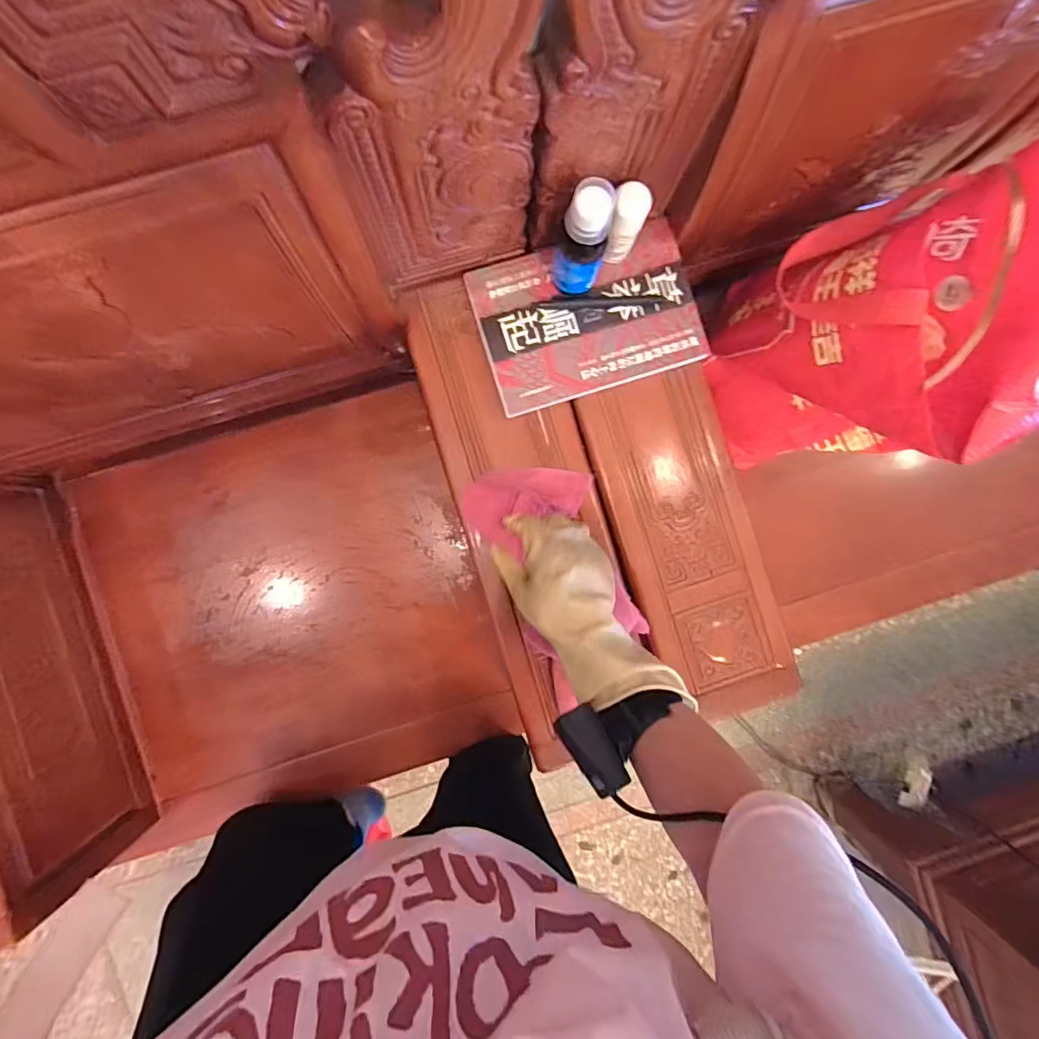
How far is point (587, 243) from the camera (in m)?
0.489
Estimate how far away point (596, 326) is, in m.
0.570
